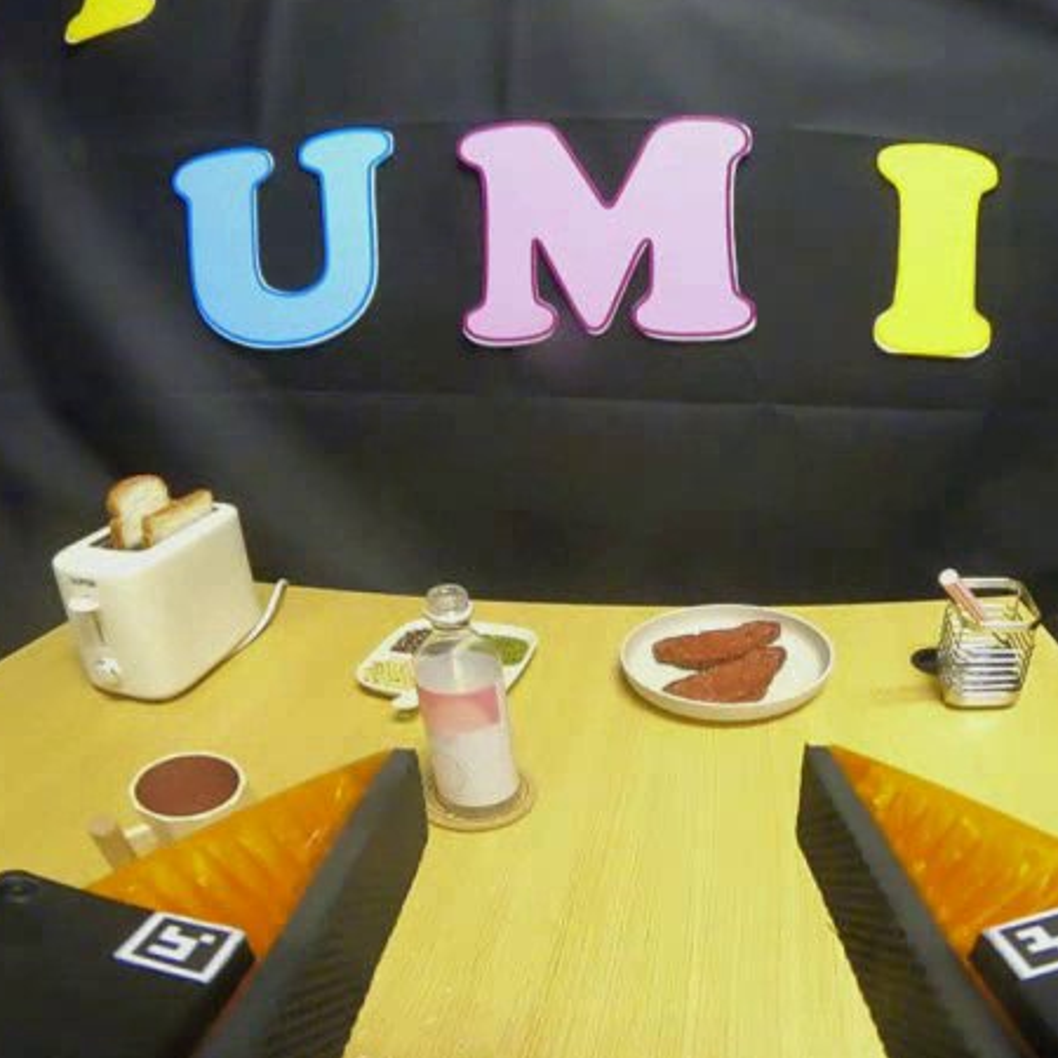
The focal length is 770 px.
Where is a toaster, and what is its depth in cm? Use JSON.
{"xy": [163, 600], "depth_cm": 62.7}
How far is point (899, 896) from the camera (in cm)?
8.6
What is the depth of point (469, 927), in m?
0.38
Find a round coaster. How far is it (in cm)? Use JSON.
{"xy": [506, 812], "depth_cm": 49.5}
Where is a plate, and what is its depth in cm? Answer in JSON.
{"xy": [809, 654], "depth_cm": 70.7}
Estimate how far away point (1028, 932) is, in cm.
6.4
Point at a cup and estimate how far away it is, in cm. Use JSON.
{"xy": [193, 784], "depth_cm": 39.6}
